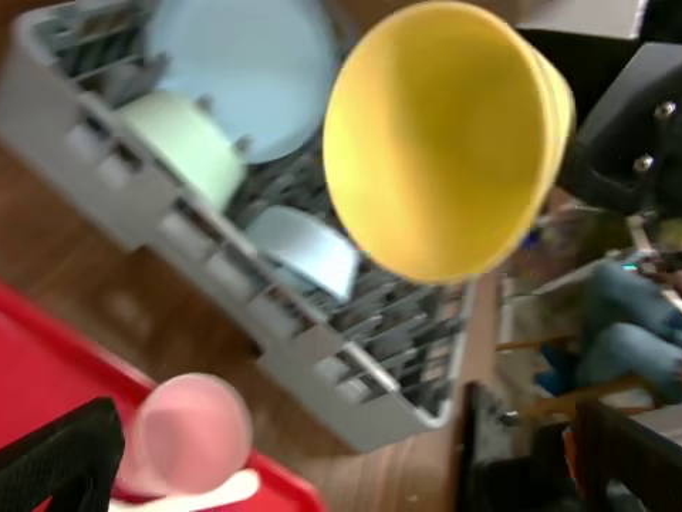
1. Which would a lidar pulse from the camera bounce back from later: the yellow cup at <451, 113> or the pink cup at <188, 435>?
the pink cup
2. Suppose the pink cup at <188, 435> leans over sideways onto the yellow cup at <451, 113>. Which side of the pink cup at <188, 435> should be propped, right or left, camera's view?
right
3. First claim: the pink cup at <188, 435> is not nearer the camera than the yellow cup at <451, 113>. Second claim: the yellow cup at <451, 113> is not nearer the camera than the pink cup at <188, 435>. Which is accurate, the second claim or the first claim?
the first claim
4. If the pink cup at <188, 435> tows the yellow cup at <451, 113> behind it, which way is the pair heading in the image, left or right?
left
